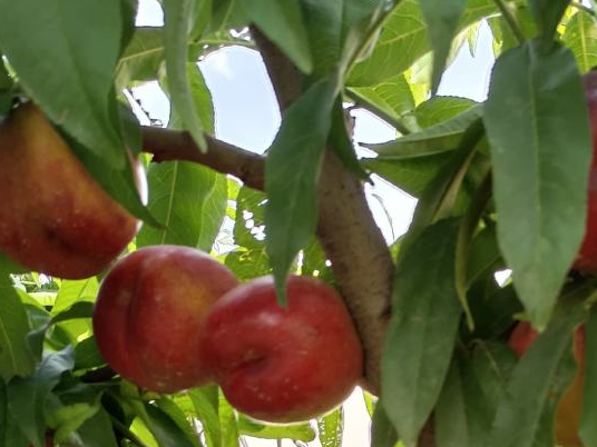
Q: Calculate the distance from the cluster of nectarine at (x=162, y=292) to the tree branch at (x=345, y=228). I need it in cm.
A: The distance separating the cluster of nectarine at (x=162, y=292) and the tree branch at (x=345, y=228) is roughly 10.0 cm.
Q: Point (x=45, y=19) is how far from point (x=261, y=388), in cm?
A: From point (x=261, y=388) to point (x=45, y=19) it is 21.0 cm.
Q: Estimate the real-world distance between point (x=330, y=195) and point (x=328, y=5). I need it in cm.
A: The estimated distance from point (x=328, y=5) to point (x=330, y=195) is 7.6 cm.
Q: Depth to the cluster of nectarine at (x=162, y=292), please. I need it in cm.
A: From where the picture was taken, the cluster of nectarine at (x=162, y=292) is about 83.7 cm away.
